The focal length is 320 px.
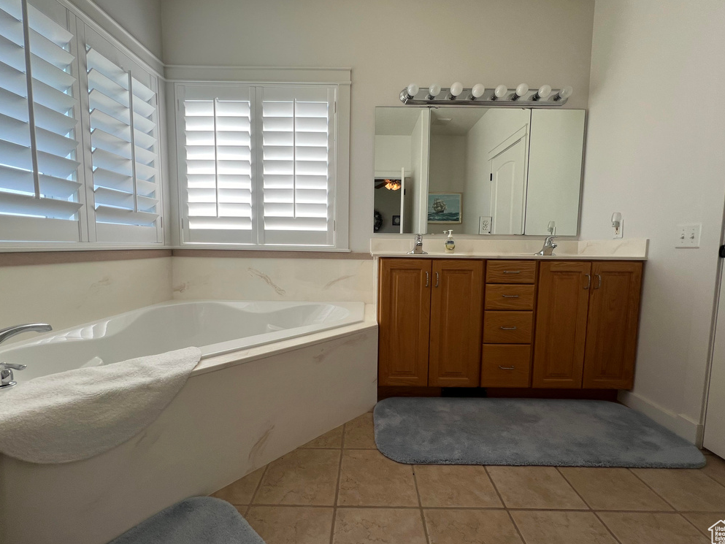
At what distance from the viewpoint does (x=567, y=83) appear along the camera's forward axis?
219 centimetres

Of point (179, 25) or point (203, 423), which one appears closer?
point (203, 423)

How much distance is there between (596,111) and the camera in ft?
6.95

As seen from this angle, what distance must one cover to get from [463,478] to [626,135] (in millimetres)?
2086

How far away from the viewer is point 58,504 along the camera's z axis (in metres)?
0.84

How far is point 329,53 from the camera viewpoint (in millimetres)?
2172

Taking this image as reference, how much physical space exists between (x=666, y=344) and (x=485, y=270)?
3.12ft

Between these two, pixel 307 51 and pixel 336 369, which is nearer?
pixel 336 369

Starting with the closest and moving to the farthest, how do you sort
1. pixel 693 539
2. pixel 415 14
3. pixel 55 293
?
pixel 693 539, pixel 55 293, pixel 415 14

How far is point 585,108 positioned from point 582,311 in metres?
1.46

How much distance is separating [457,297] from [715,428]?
1.23m

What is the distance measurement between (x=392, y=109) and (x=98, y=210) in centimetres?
183

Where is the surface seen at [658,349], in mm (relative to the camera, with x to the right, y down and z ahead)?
(1554, 405, 1657)

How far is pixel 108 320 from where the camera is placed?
5.33ft

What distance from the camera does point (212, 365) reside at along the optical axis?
1141 millimetres

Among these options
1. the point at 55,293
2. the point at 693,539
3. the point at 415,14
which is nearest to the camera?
the point at 693,539

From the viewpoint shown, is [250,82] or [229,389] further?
[250,82]

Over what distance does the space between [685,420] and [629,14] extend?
2.22 m

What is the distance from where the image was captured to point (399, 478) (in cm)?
126

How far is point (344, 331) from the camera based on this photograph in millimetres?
1622

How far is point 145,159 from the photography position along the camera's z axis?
200cm

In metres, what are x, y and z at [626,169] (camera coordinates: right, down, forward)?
(1.56, -0.61, 1.86)

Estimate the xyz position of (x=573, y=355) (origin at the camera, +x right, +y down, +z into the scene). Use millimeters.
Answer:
(1210, 480, 1818)
